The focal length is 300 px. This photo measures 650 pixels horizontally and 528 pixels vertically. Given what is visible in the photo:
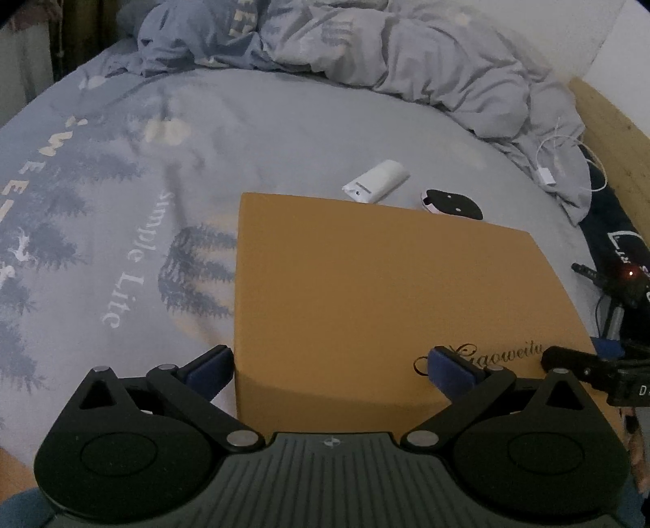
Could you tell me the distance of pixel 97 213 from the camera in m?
0.28

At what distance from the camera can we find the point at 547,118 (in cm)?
74.6

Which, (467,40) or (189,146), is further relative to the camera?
(467,40)

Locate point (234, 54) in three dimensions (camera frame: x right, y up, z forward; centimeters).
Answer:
(-24.5, 55.3, 56.5)

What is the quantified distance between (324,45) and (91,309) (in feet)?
2.29

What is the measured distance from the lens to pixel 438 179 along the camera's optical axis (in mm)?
518

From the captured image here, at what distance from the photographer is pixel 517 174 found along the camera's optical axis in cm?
68.3

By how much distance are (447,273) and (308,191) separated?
10.12 inches

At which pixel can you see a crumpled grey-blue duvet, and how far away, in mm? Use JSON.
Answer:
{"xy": [386, 53], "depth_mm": 640}

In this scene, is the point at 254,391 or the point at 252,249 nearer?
the point at 254,391

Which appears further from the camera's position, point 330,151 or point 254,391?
point 330,151

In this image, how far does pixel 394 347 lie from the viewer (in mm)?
147

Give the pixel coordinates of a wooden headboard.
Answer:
(609, 134)

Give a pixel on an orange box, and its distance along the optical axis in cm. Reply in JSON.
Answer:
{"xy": [378, 293], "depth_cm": 16.6}

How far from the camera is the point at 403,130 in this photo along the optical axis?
1.931ft

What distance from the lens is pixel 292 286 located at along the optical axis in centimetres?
15.5

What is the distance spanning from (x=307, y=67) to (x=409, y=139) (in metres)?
0.30

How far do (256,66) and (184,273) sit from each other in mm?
602

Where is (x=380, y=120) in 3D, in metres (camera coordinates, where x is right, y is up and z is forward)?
(0.099, 0.340, 0.584)

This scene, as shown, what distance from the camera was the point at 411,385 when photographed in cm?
13.6

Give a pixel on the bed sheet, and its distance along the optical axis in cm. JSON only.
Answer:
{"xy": [121, 203], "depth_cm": 30.2}

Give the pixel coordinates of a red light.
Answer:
(630, 273)
